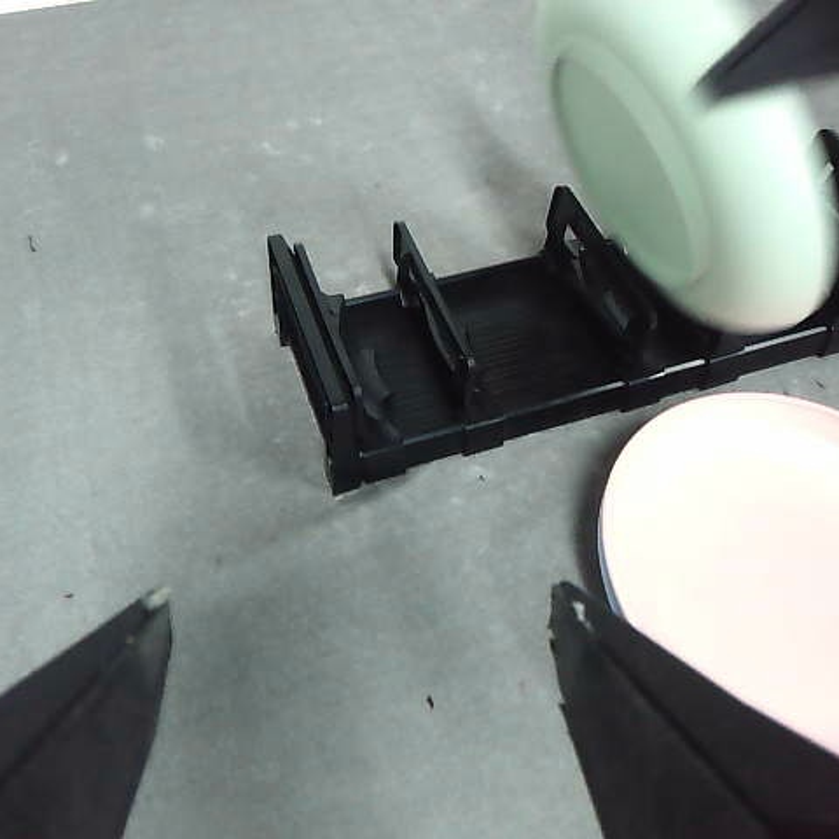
Input: Tell the distance of the fingers tips to the rack at [490, 350]. Answer in centimeters. Just the number.
Output: 35.7
Input: How far forward along the approach axis does the green plate at [684, 166] sit relative to the gripper's fingertips (centimeters)? Just the number.
Output: 18.3
Input: What left/right and up/down correction puts the green plate at [684, 166] dead ahead of the jaws (centimeters)?
Output: right: 11.0, then up: 5.7
Input: Am I, at my fingertips, closer than 20 cm to the pink plate at [769, 560]?
Output: Nope.
